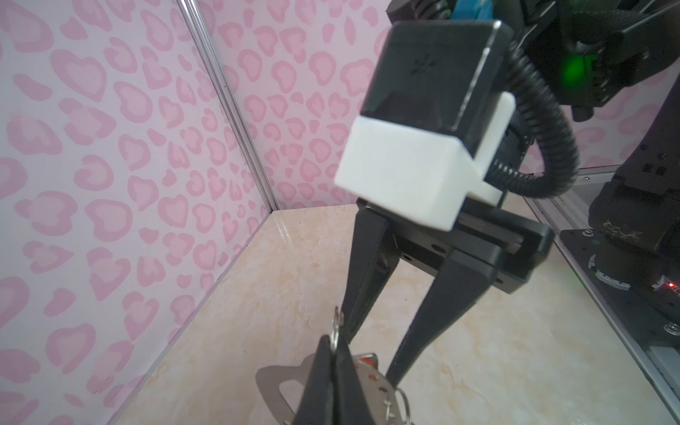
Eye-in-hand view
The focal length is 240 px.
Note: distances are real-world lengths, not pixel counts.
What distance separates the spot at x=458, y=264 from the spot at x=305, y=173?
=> 702 mm
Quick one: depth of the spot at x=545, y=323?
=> 336 mm
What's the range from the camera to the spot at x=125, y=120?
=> 458 mm
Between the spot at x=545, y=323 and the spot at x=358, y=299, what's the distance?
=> 366 mm
